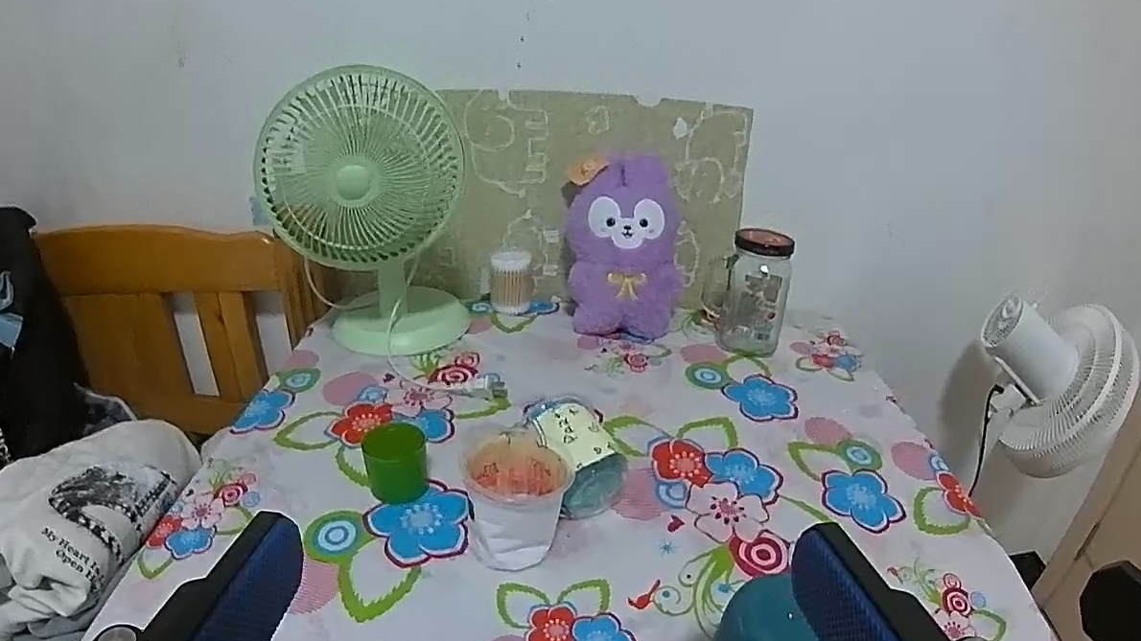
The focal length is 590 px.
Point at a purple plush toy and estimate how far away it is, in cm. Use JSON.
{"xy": [623, 256], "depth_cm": 67.9}
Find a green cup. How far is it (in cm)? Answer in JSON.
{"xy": [393, 463], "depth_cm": 42.6}
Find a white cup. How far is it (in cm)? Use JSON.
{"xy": [512, 506], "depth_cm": 36.0}
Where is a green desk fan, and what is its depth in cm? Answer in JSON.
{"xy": [363, 217], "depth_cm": 55.0}
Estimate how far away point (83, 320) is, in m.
0.80
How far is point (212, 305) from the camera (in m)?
0.79
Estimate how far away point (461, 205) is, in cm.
75.9
